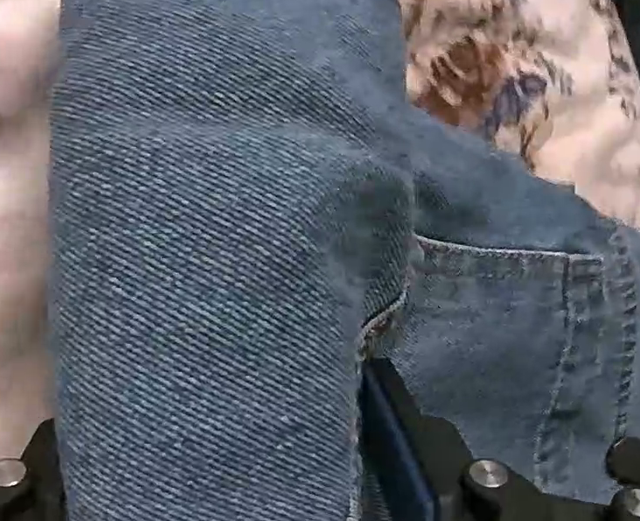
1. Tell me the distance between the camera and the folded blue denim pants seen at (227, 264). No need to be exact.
8 cm
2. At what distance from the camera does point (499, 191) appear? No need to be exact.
17 cm
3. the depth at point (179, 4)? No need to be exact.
9 cm
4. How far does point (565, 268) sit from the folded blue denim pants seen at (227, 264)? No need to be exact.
14 cm
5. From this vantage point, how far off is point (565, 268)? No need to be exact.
18 cm
